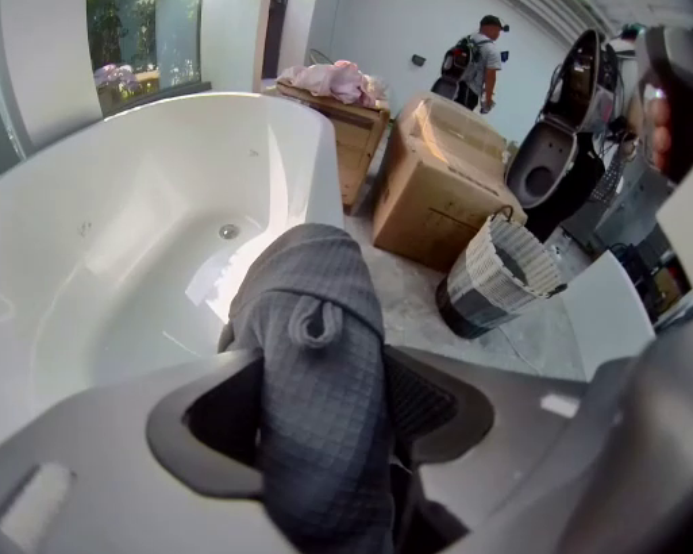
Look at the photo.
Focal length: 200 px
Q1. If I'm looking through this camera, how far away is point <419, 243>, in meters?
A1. ~0.849 m.

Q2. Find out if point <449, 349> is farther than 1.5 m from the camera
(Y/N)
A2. N.

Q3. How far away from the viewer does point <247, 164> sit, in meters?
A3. ~0.568 m.

